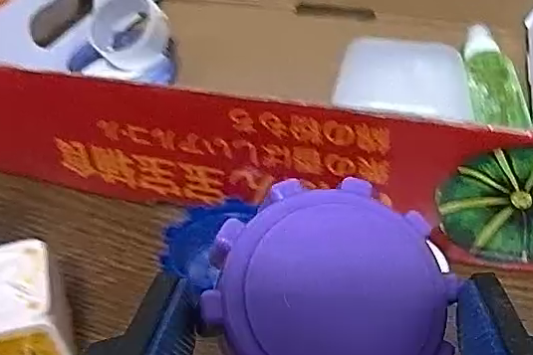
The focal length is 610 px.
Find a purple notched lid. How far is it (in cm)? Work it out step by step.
Pixel: (332, 315)
Opposite edges: (204, 291), (449, 319)
Span in the image = √((449 - 204)² + (319 - 291)²) = 247 px
Physical span ≈ 4.6 cm
Depth = focal length × physical span / span in the image = 610 × 4.6 / 247 = 11.4 cm
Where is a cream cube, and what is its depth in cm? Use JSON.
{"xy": [8, 315], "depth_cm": 17.5}
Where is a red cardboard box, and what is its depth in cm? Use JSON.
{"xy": [237, 146], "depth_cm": 22.6}
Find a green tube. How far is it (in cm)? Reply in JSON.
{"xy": [496, 82], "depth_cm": 29.4}
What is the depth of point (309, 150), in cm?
21.9
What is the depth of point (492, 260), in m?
0.229
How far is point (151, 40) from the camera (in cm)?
34.8
